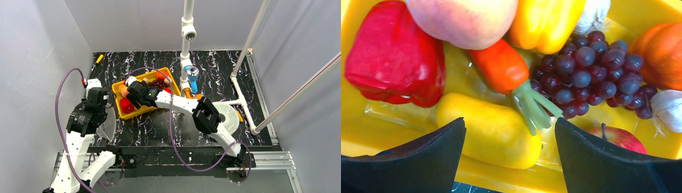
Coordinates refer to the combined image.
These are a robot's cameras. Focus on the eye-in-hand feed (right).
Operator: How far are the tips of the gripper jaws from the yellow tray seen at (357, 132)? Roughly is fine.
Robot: about 13 centimeters
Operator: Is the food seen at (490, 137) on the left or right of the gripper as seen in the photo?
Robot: left
